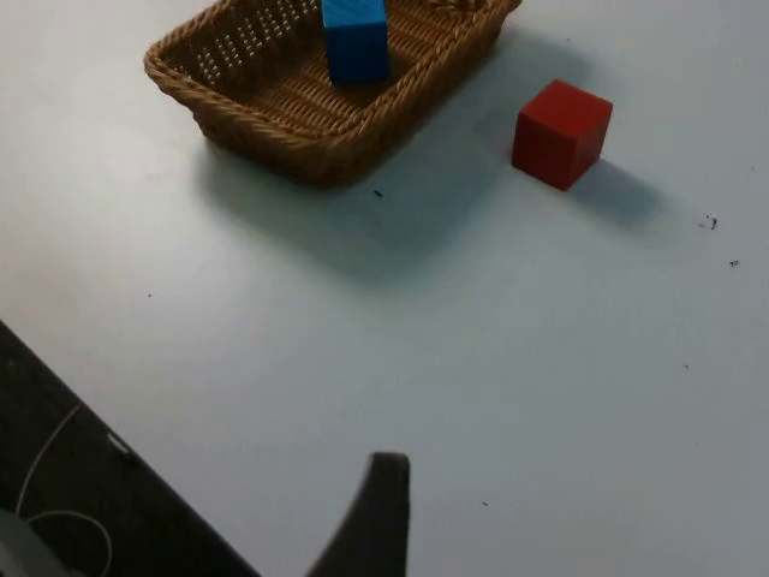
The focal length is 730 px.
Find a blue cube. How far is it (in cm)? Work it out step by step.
Location: (355, 36)
Edges: (327, 43), (387, 38)
Span in the image = √((387 - 327)² + (43 - 38)²) = 60 px
Real span ≈ 4.8 cm
Distance from the camera = focal length × real span / span in the image = 730 × 4.8 / 60 = 58.4 cm
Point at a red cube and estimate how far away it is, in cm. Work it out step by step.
Location: (561, 132)
Edges: (539, 179), (579, 88)
Span in the image = √((579 - 539)² + (179 - 88)²) = 99 px
Real span ≈ 7.0 cm
Distance from the camera = focal length × real span / span in the image = 730 × 7.0 / 99 = 51.6 cm
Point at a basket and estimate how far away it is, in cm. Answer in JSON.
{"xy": [299, 140], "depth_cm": 48.5}
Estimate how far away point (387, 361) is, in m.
0.461
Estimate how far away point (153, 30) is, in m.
0.695
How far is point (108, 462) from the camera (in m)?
1.376
